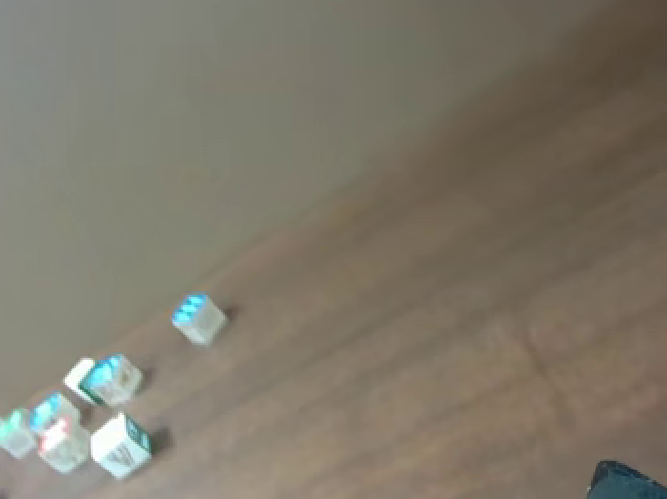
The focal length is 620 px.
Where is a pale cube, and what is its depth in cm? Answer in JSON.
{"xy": [122, 452], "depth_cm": 44.6}
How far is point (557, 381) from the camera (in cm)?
29.0
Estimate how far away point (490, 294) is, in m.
0.364
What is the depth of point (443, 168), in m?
0.514
